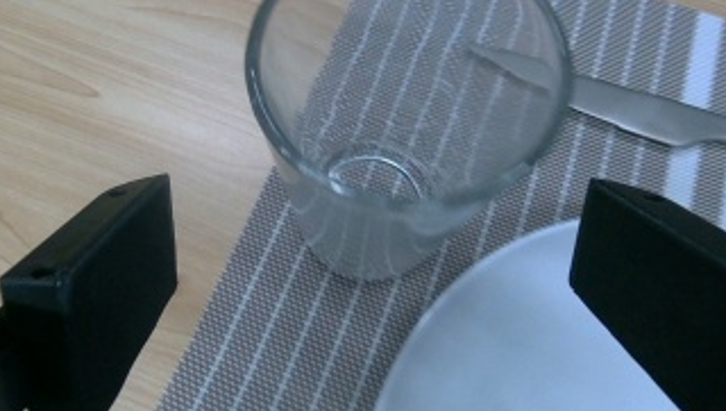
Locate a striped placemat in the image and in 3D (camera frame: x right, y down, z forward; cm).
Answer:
(298, 350), at (-2.4, 5.3, 18.3)

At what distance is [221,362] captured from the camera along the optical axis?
180mm

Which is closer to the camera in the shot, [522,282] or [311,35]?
[311,35]

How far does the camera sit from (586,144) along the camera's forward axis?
21.4 centimetres

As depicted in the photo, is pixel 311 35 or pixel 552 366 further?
pixel 552 366

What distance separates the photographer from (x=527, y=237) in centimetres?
18.1

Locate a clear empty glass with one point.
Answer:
(409, 101)

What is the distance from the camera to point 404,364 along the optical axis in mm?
167

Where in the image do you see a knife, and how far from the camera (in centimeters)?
(661, 112), 21.5 centimeters

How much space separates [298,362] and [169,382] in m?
0.047

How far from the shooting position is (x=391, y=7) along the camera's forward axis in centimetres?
13.3

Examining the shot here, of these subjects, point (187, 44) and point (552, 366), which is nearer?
point (552, 366)

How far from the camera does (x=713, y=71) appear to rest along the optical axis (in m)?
0.228

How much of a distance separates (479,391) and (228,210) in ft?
0.377

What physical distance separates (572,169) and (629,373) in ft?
0.259

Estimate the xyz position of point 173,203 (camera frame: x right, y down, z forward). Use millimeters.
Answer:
(-78, -1, 196)

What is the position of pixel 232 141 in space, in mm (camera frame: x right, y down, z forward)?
(-56, -27, 204)

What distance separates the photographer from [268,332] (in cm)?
18.4

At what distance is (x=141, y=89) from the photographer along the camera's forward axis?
208 mm

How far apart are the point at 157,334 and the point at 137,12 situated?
14.8 centimetres
